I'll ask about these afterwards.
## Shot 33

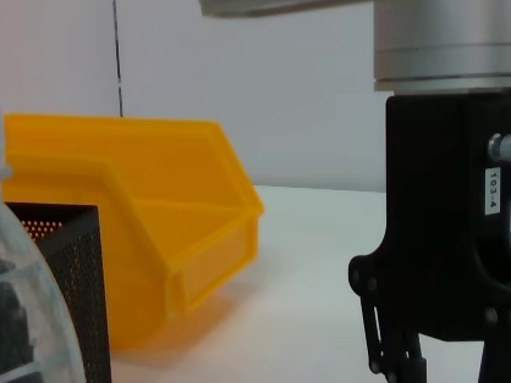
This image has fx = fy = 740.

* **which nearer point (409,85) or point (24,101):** point (409,85)
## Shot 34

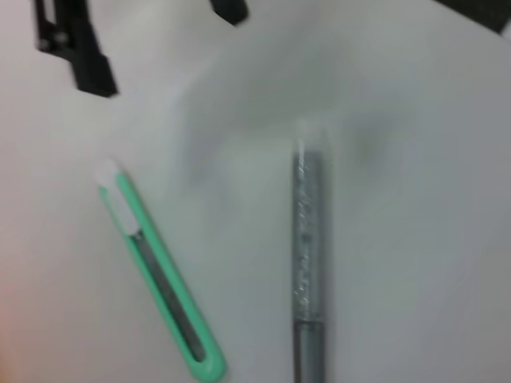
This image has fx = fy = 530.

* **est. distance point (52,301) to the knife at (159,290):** 6 centimeters
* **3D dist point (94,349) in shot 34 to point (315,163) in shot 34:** 14 centimeters
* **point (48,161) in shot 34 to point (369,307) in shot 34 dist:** 20 centimeters
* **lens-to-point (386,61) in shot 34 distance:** 27 centimeters
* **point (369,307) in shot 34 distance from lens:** 23 centimeters
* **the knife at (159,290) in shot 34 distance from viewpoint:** 26 centimeters
